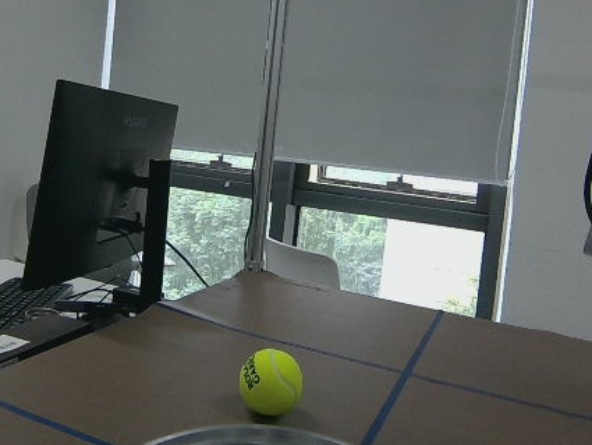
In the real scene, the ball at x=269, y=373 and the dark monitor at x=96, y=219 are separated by 50.6 cm, point to point.
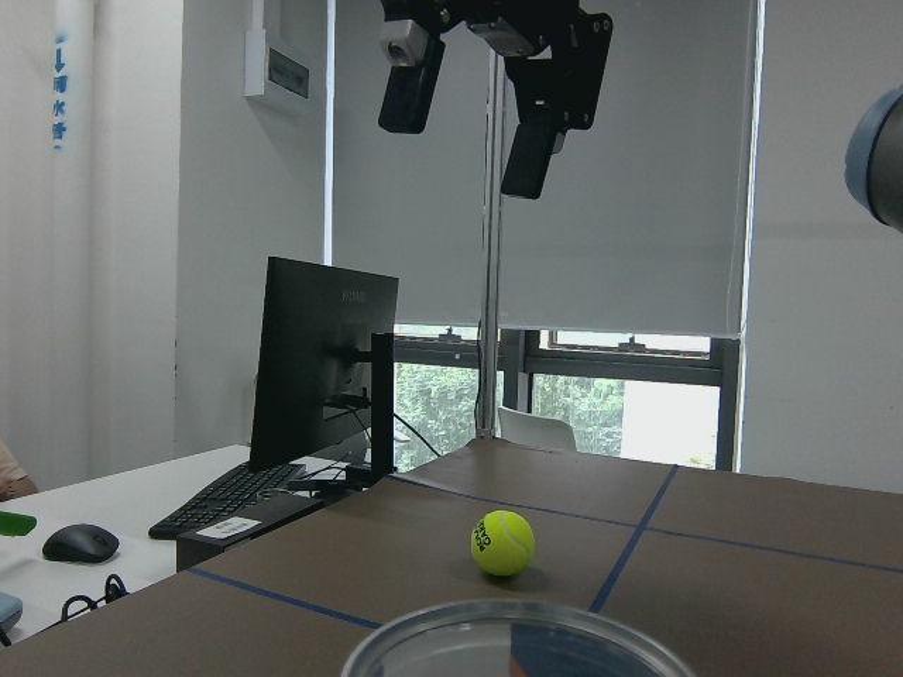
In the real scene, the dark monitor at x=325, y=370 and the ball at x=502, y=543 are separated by 52.6 cm, point to point.
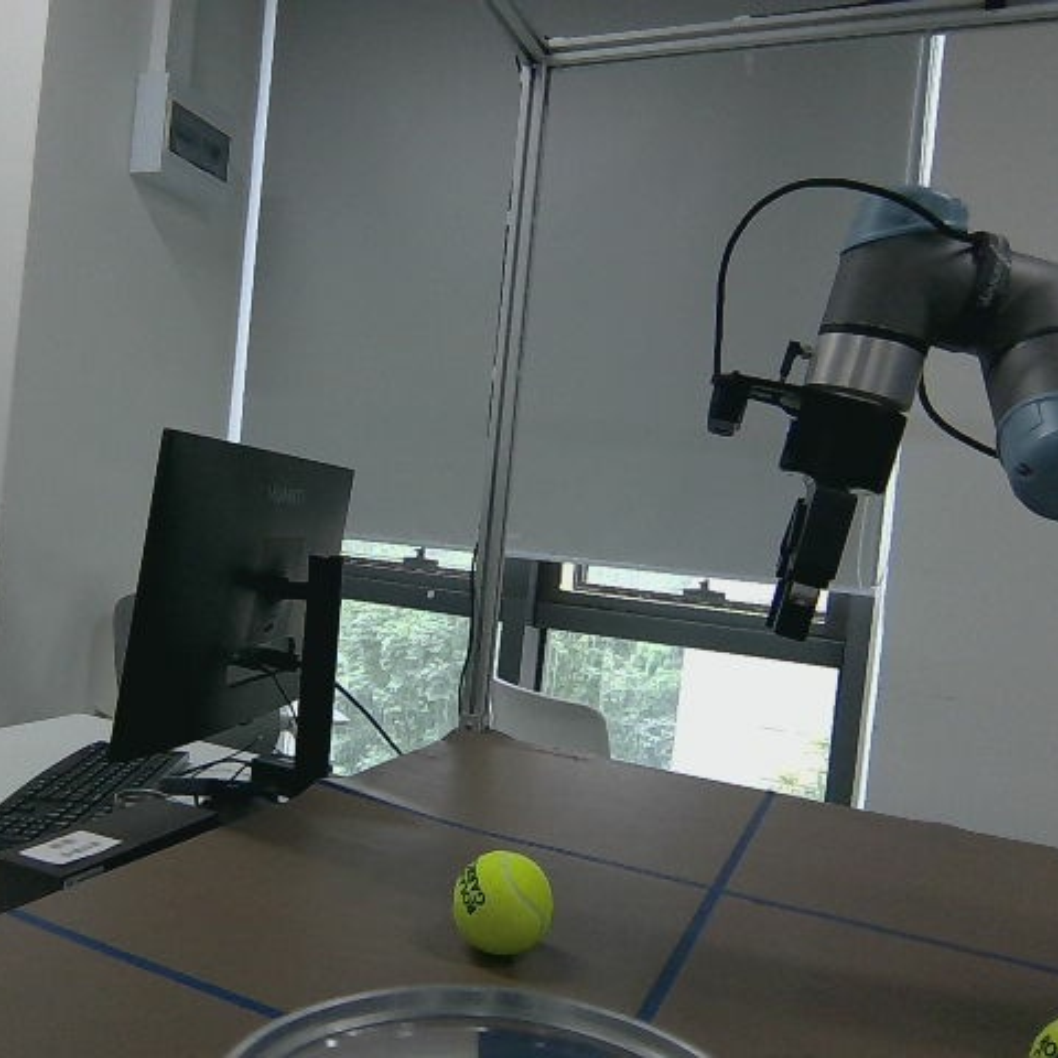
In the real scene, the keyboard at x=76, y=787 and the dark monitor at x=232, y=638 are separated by 31.0 cm, point to point.
